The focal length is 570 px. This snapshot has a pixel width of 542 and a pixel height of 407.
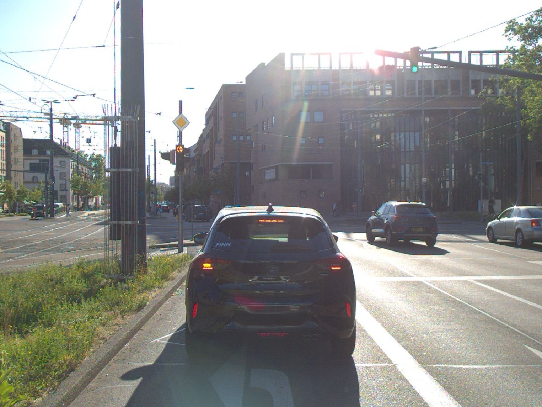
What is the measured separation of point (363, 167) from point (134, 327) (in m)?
61.3

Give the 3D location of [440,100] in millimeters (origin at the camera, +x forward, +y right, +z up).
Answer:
(74079, 21945, 12791)

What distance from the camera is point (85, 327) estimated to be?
6367 millimetres

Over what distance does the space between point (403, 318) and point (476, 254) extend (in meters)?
10.2

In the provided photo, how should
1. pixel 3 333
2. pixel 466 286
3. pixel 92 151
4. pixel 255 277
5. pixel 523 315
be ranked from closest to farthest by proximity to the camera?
pixel 255 277
pixel 3 333
pixel 523 315
pixel 466 286
pixel 92 151

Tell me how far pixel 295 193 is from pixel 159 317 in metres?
67.2

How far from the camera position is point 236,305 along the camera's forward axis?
5202 millimetres

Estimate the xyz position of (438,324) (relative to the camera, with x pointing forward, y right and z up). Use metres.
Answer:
(7.29, 2.14, -1.47)

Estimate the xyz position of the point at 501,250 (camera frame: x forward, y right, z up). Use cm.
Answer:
(1876, 757, -146)

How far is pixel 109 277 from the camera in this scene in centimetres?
1031

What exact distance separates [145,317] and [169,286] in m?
2.58

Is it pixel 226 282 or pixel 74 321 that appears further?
pixel 74 321

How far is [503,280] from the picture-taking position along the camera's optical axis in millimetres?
11410

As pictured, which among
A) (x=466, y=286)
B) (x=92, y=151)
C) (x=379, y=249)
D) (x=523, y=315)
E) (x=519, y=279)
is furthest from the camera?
(x=92, y=151)

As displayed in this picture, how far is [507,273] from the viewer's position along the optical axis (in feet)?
41.3

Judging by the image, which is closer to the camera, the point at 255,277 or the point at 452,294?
the point at 255,277

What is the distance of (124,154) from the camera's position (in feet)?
35.0

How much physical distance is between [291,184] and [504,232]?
172 ft

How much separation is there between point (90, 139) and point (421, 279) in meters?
31.7

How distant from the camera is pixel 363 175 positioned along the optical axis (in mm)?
66484

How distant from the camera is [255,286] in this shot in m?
5.22

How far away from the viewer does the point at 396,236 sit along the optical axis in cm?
2038

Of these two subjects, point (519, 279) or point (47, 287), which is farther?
point (519, 279)
